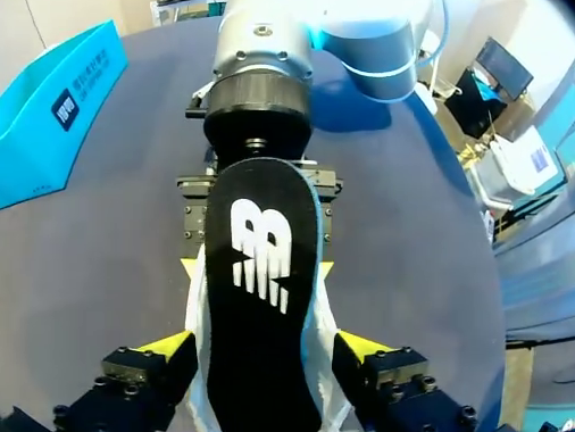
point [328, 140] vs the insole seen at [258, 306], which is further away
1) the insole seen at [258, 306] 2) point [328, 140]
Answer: 2) point [328, 140]
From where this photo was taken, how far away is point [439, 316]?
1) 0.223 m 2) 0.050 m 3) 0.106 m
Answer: 1) 0.223 m
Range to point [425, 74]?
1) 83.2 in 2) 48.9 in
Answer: 2) 48.9 in
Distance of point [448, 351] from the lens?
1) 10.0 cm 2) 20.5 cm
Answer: 2) 20.5 cm
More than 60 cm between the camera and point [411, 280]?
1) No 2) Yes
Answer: 1) No
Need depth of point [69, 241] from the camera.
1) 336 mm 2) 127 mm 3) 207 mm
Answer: 3) 207 mm
